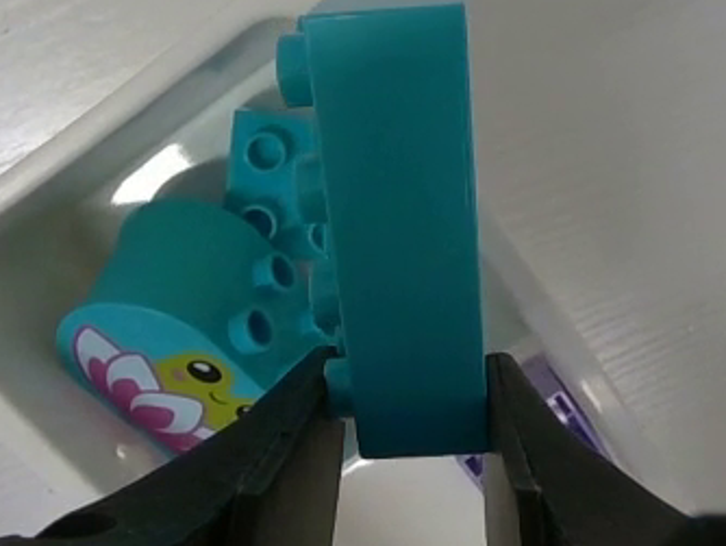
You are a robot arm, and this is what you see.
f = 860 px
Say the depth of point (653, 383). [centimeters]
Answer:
The camera is 24 cm from point (653, 383).
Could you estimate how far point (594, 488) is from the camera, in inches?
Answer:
It's about 3 in away.
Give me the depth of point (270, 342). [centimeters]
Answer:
About 17 cm from the camera.
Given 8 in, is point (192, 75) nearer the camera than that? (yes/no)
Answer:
yes
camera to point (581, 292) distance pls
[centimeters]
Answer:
About 23 cm.
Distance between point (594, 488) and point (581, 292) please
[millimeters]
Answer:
Looks like 149 mm.
